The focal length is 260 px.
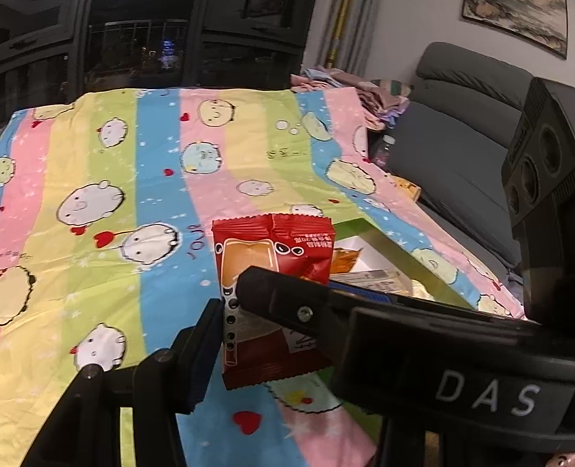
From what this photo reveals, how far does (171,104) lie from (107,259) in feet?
1.47

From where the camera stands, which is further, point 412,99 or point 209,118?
point 412,99

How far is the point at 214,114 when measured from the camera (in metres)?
0.63

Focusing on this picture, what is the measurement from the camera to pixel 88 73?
75.1 centimetres

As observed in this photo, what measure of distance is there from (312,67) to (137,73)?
949mm

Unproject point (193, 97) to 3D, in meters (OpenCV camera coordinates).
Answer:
(-0.254, -0.373, 0.611)

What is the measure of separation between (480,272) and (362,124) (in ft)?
1.89

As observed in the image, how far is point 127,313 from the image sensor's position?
27.2cm

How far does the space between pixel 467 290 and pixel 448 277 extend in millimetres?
51

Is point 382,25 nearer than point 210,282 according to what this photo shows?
No

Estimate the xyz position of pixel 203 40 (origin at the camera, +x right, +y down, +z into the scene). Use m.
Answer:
(-0.396, -0.928, 0.952)

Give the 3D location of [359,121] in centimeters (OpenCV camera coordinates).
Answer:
(23.7, -36.7, 78.2)

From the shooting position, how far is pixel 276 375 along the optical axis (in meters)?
0.11

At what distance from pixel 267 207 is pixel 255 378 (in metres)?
0.43

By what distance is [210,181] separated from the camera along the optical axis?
1.890 feet

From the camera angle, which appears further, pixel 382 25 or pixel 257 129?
pixel 382 25

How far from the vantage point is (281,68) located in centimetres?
139.3

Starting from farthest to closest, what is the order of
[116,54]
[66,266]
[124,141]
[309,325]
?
[116,54] → [124,141] → [66,266] → [309,325]

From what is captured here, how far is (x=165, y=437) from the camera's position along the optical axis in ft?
0.14

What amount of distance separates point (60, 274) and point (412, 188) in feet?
2.88

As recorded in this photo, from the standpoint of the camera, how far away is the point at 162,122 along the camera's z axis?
563 mm

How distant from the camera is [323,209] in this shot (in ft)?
1.82

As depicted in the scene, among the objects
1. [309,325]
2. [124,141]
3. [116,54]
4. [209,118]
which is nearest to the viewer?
[309,325]
